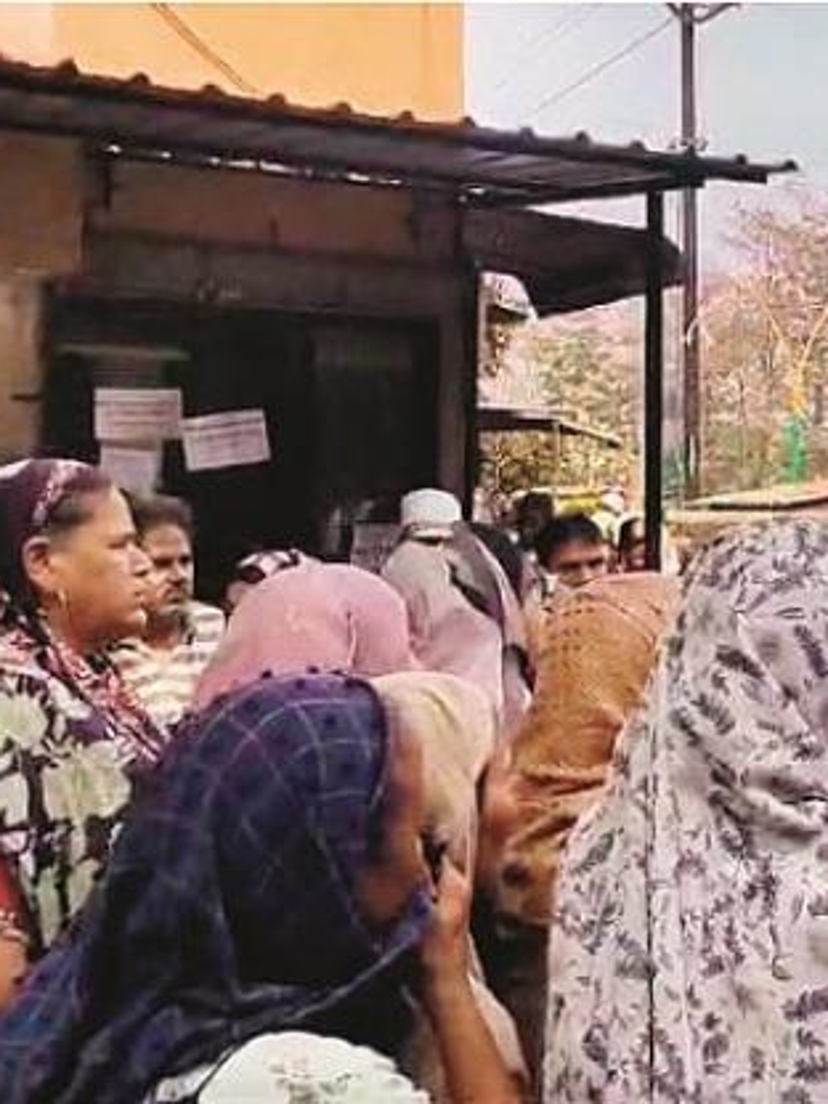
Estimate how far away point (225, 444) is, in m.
6.945
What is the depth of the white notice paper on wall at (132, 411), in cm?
670.7
